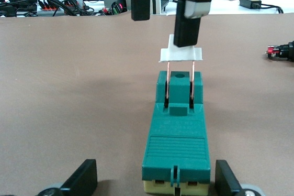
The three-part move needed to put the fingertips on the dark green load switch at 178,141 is 17 mm to the right, 33 mm up and 22 mm back.
